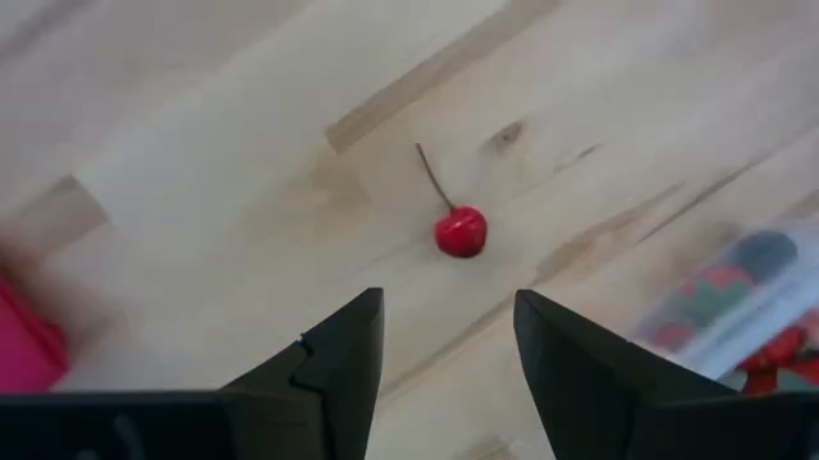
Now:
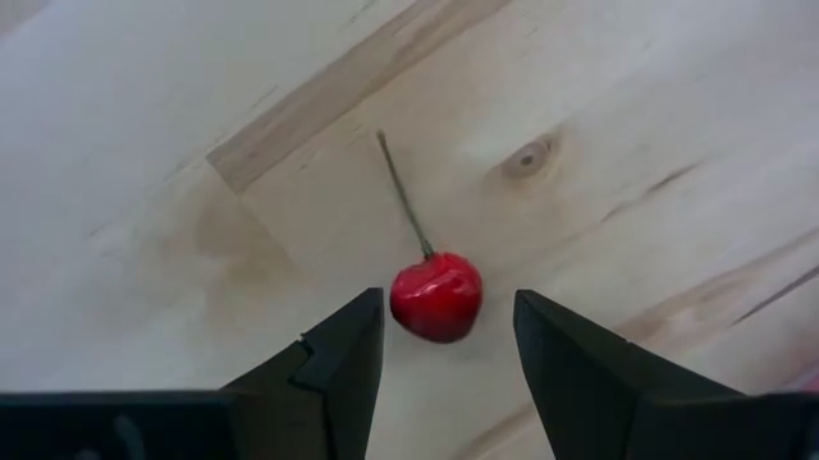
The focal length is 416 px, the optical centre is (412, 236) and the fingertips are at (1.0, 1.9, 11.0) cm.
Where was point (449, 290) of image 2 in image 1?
[467, 228]
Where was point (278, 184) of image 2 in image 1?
[363, 149]
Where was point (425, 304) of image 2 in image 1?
[452, 237]
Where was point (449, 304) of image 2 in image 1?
[467, 236]
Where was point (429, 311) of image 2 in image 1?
[454, 240]
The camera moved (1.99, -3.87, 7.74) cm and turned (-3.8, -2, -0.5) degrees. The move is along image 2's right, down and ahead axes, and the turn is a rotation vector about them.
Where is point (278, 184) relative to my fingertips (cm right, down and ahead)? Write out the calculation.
Same point in image 1: (363, 149)
Lens distortion: small
With the camera's turn undone = (363, 149) rotated by (3.8, 2, 0.5) degrees = (378, 120)
Parallax in x = 378 − 278 = 100 px
Pixels from centre = 378 − 412 = -34 px
Depth = (focal length × move right − pixels from centre × move ahead) ÷ parallax = (416 × 1.99 − (-34) × 7.74) ÷ 100 = (827.84 − (-263.16)) ÷ 100 = 1091 ÷ 100 = 10.9 cm
Right of the camera = (x − centre x) × depth ÷ focal length = (278 − 412) × 10.9 ÷ 416 = -3.5 cm
Down from the camera = (y − centre y) × depth ÷ focal length = (184 − 236) × 10.9 ÷ 416 = -1.4 cm
From the fingertips = (right, down, depth) − fingertips = (-3.5, -1.4, 10.9) − (1.0, 1.9, 11.0) = (-4.5, -3.3, -0.1) cm
Between the fingers? no
